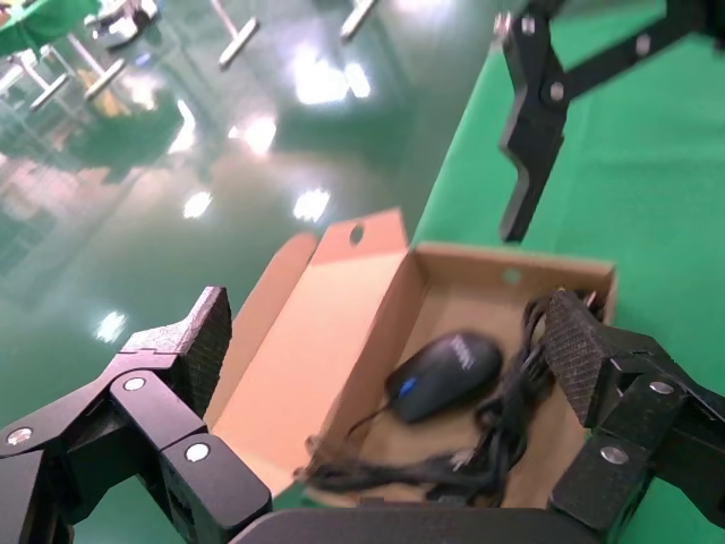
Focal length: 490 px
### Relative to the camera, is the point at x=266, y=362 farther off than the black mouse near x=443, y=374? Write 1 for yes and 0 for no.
1

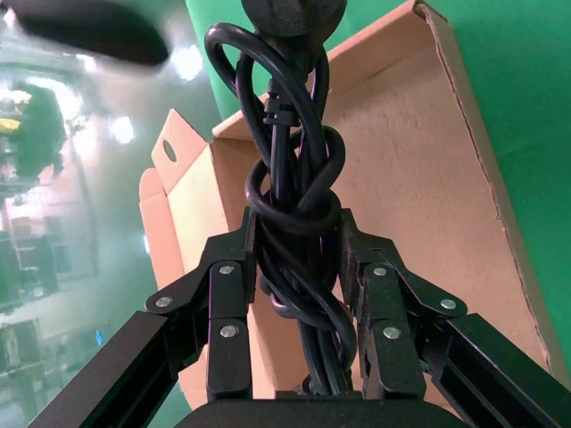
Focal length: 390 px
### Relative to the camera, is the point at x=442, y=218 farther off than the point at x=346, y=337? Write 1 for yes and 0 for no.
1

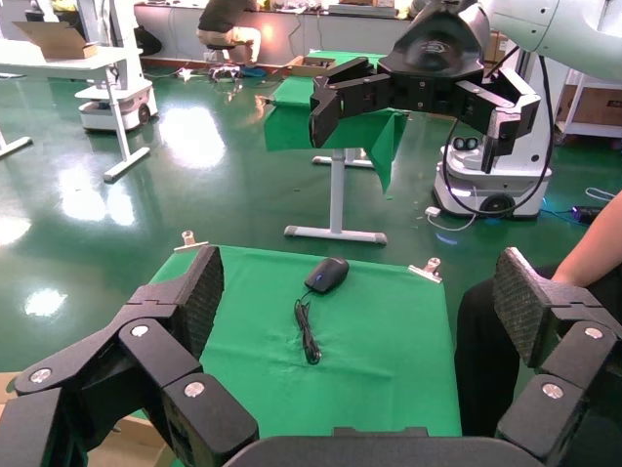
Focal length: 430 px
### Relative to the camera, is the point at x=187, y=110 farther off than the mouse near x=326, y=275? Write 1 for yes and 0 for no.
1

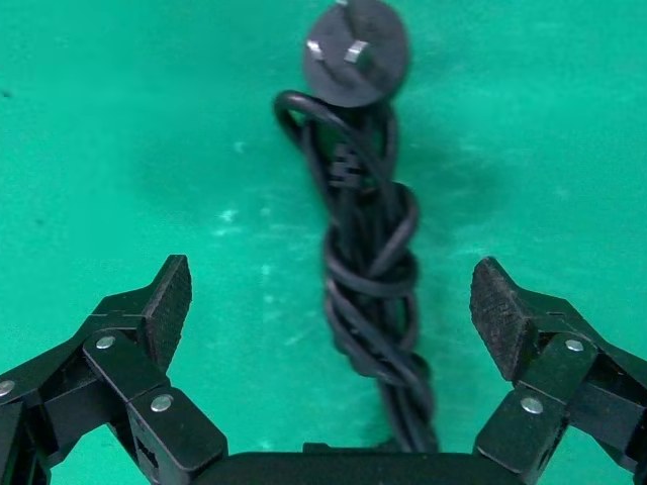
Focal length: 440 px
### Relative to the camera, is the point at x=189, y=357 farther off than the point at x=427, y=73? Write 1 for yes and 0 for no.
1

